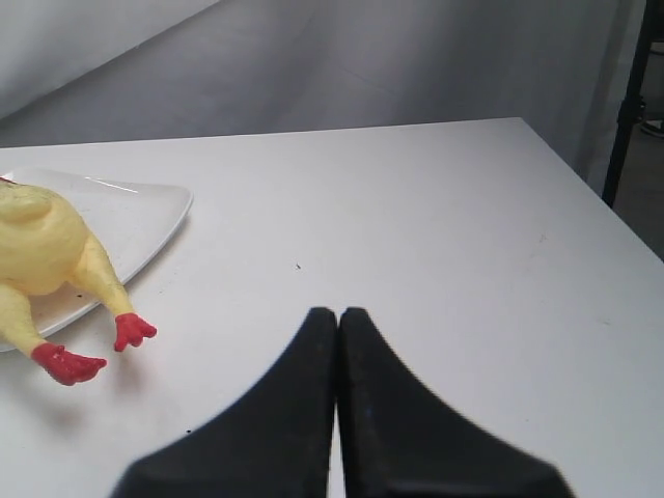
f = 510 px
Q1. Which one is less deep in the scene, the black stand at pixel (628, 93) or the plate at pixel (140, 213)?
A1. Going with the plate.

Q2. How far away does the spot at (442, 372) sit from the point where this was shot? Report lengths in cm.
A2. I'd estimate 33.9 cm.

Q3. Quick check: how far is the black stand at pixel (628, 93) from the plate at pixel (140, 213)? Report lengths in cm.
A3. Around 78.5 cm, point to point.

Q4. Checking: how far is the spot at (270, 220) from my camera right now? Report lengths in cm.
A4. Close to 49.8 cm.

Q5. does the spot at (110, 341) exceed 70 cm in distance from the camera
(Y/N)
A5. N

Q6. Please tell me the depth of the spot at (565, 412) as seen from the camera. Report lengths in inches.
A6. Maybe 12.3 in.

